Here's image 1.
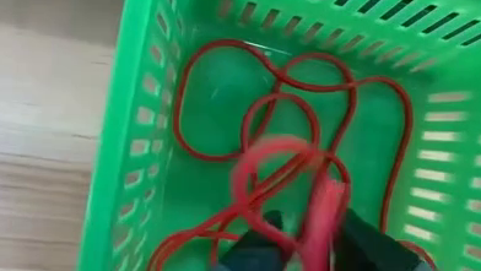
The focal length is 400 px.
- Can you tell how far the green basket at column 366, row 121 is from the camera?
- The camera is 14.2 centimetres from the green basket at column 366, row 121.
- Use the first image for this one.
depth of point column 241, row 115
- 13.4 centimetres.
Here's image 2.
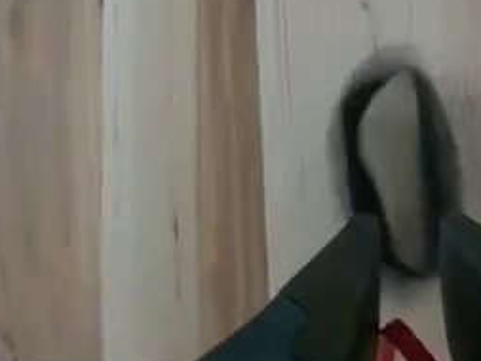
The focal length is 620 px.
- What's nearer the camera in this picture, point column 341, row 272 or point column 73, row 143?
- The nearer one is point column 341, row 272.
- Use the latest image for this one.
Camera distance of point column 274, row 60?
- 16.7 centimetres, roughly.
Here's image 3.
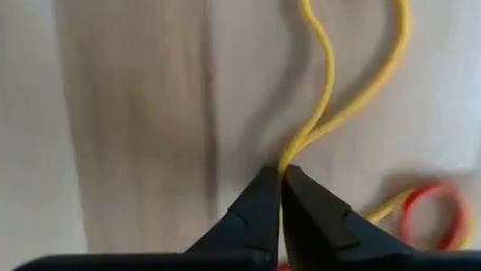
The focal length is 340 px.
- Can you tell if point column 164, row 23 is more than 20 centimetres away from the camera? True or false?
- False
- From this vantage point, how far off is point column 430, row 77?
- The camera is 10.3 centimetres from point column 430, row 77.
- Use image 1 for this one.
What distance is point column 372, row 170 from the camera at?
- The depth is 14.3 centimetres.
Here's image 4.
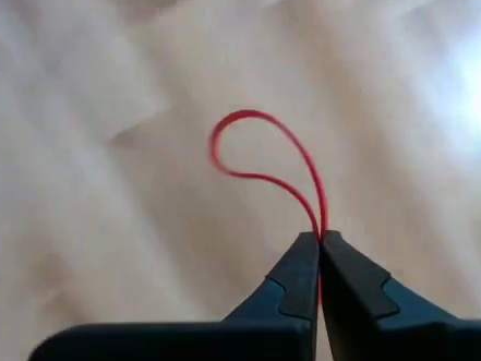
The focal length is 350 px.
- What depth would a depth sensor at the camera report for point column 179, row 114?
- About 20.4 centimetres from the camera.
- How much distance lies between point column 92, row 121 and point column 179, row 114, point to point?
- Close to 4.4 centimetres.
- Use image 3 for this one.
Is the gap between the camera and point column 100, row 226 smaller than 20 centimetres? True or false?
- True
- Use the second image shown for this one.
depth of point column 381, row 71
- I'd estimate 15.9 centimetres.
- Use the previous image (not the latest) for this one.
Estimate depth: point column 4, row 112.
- Roughly 10.0 centimetres from the viewpoint.
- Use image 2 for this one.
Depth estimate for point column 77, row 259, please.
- The depth is 17.4 centimetres.
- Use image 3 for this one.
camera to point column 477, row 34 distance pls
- It's 9.9 centimetres away.
